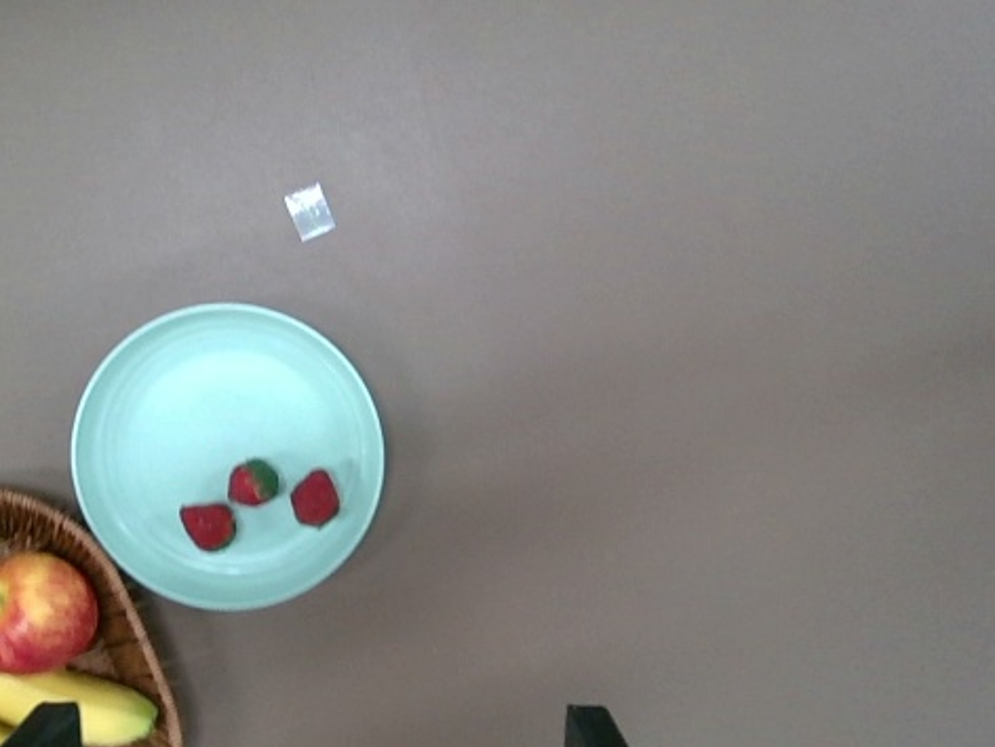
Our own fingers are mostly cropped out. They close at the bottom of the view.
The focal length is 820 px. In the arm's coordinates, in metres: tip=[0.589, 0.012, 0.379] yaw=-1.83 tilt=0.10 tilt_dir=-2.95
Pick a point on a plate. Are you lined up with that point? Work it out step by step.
Plate: at (218, 385)
Spot straight below the gripper: (337, 410)
Error right in the image ≈ -0.077 m
Error up in the image ≈ 0.018 m
Image right, in the arm's axes = (cos(yaw), sin(yaw)) = (cos(-1.83), sin(-1.83)) = (-0.256, -0.967)
Image up, in the arm's axes = (-sin(yaw), cos(yaw)) = (0.967, -0.256)
Move = error right × image right + error up × image up = -0.077 × (-0.256, -0.967) + 0.018 × (0.967, -0.256) = (0.037, 0.070) m
Goal = tip + move = (0.589, 0.012) + (0.037, 0.070) = (0.626, 0.082) m
Length of the move = √(0.037² + 0.070²) = 0.079 m
Lined up (within 0.02 m)? 0.079 ≥ 0.02, so no
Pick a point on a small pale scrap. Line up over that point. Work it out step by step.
Small pale scrap: at (308, 205)
Spot straight below the gripper: (337, 410)
Error right in the image ≈ -0.015 m
Error up in the image ≈ 0.131 m
Image right, in the arm's axes = (cos(yaw), sin(yaw)) = (cos(-1.83), sin(-1.83)) = (-0.256, -0.967)
Image up, in the arm's axes = (-sin(yaw), cos(yaw)) = (0.967, -0.256)
Move = error right × image right + error up × image up = -0.015 × (-0.256, -0.967) + 0.131 × (0.967, -0.256) = (0.131, -0.019) m
Goal = tip + move = (0.589, 0.012) + (0.131, -0.019) = (0.720, -0.007) m
Length of the move = √(0.131² + (-0.019)²) = 0.132 m
Lined up before moving (within 0.02 m)? 0.132 ≥ 0.02, so no
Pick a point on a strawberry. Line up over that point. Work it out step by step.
Strawberry: at (317, 494)
Spot straight below the gripper: (337, 410)
Error right in the image ≈ -0.015 m
Error up in the image ≈ -0.050 m
Image right, in the arm's axes = (cos(yaw), sin(yaw)) = (cos(-1.83), sin(-1.83)) = (-0.256, -0.967)
Image up, in the arm's axes = (-sin(yaw), cos(yaw)) = (0.967, -0.256)
Move = error right × image right + error up × image up = -0.015 × (-0.256, -0.967) + (-0.050) × (0.967, -0.256) = (-0.045, 0.027) m
Goal = tip + move = (0.589, 0.012) + (-0.045, 0.027) = (0.544, 0.039) m
Length of the move = √((-0.045)² + 0.027²) = 0.052 m
Lined up before moving (within 0.02 m)? 0.052 ≥ 0.02, so no
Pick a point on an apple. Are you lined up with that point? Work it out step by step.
Apple: at (30, 615)
Spot straight below the gripper: (337, 410)
Error right in the image ≈ -0.186 m
Error up in the image ≈ -0.109 m
Image right, in the arm's axes = (cos(yaw), sin(yaw)) = (cos(-1.83), sin(-1.83)) = (-0.256, -0.967)
Image up, in the arm's axes = (-sin(yaw), cos(yaw)) = (0.967, -0.256)
Move = error right × image right + error up × image up = -0.186 × (-0.256, -0.967) + (-0.109) × (0.967, -0.256) = (-0.058, 0.208) m
Goal = tip + move = (0.589, 0.012) + (-0.058, 0.208) = (0.531, 0.220) m
Length of the move = √((-0.058)² + 0.208²) = 0.216 m
Lined up (within 0.02 m)? 0.216 ≥ 0.02, so no
